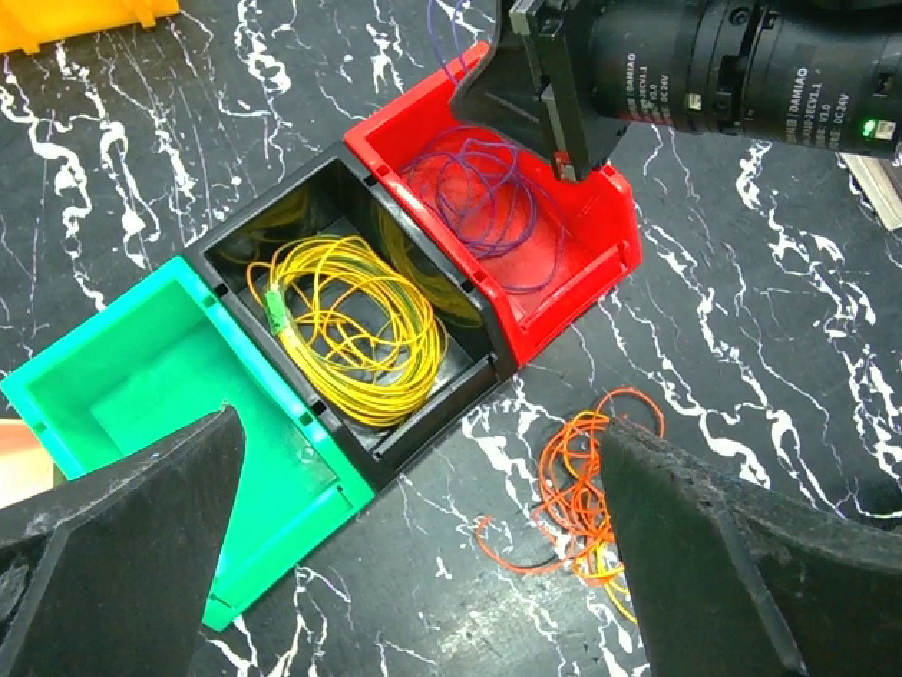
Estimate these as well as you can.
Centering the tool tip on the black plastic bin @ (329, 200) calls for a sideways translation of 6.3 centimetres left.
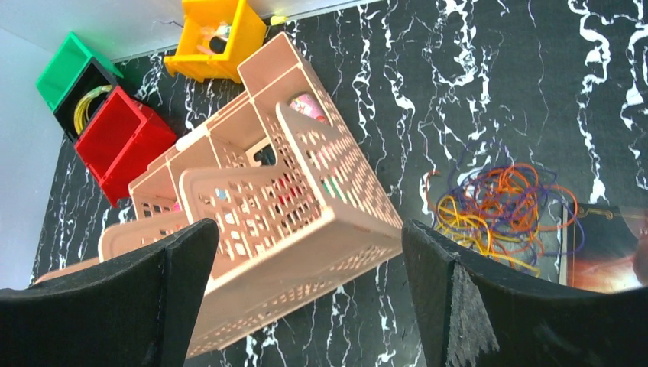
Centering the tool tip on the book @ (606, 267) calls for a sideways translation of 28.6 centimetres right.
